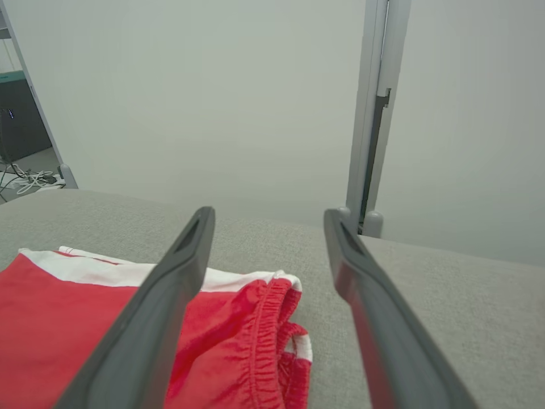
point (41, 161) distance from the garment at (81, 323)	74 inches
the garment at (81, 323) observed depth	8 inches
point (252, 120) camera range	24 inches
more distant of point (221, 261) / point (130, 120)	point (130, 120)
